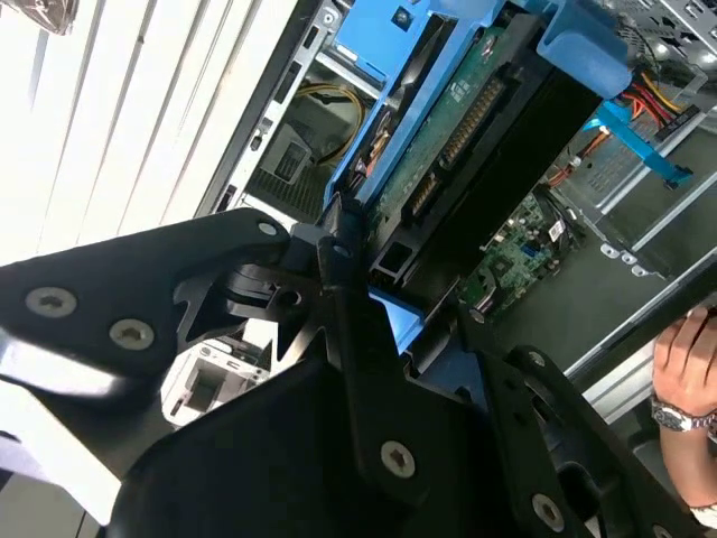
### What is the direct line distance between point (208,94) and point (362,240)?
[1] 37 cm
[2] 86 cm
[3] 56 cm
1

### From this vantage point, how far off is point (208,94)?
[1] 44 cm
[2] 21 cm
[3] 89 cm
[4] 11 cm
1

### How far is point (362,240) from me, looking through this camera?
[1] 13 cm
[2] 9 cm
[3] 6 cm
1

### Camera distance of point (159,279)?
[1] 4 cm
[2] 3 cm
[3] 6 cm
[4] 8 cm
4

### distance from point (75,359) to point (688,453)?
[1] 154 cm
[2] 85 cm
2

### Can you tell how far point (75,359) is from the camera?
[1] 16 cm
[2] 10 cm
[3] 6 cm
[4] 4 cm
3

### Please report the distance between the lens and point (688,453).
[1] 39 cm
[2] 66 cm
2

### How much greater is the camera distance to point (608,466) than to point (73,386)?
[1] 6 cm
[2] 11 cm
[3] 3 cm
3

